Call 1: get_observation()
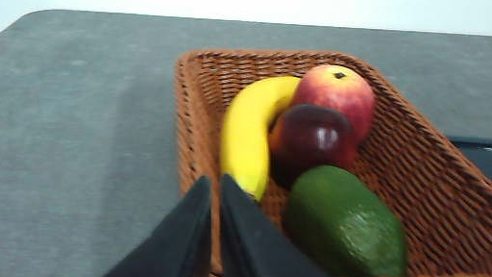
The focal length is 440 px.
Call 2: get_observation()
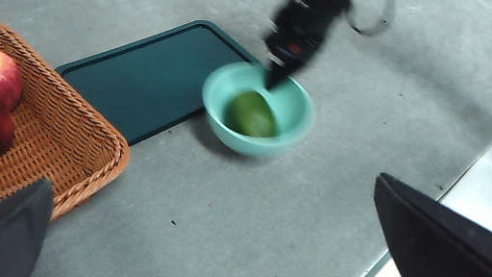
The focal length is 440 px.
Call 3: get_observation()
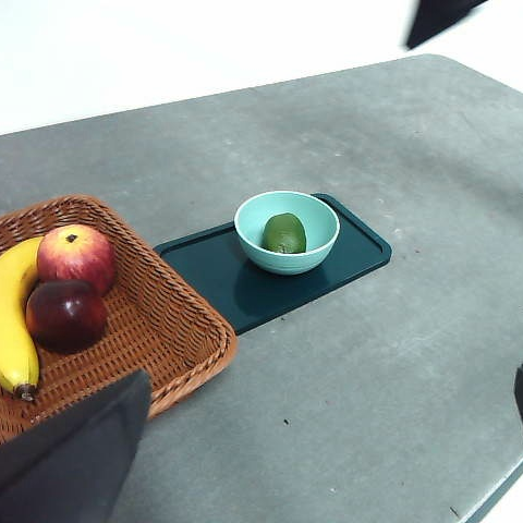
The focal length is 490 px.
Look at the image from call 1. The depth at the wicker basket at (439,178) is 299 mm.
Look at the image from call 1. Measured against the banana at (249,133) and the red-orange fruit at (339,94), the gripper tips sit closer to the banana.
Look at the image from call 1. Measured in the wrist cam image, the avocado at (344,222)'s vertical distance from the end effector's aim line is 86 mm down.
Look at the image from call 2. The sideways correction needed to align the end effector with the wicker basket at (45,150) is 186 mm to the left.
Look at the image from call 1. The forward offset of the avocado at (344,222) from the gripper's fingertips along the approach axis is 94 mm.
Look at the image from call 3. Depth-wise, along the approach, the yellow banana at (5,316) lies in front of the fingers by 280 mm.
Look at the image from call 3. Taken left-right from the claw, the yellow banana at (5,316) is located 285 mm to the left.
